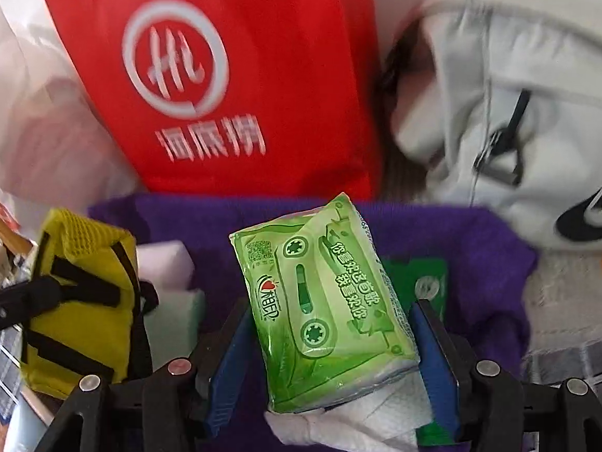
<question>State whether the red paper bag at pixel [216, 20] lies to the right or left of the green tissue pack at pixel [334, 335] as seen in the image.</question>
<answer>Left</answer>
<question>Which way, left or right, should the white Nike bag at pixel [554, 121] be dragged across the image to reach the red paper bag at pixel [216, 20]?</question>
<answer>Left</answer>
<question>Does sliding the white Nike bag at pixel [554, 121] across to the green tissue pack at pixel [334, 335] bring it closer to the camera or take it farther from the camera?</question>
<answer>Closer</answer>
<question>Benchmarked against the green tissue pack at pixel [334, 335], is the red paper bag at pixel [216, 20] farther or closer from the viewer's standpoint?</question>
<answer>Farther</answer>
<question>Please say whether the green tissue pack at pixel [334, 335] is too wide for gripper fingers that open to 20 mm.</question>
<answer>Yes</answer>
